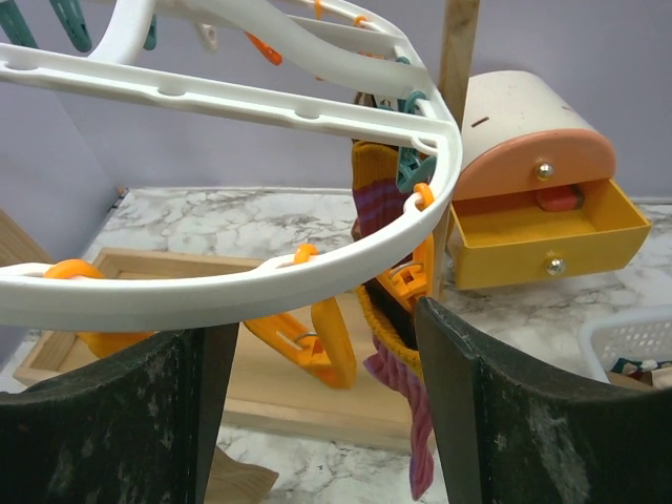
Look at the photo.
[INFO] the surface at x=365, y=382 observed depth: 55.2 cm.
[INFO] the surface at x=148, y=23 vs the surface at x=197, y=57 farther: The surface at x=197, y=57.
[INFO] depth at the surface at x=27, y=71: 17.3 cm.
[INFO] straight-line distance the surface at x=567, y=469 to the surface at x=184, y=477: 8.6 cm.
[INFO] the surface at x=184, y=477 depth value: 10.0 cm.
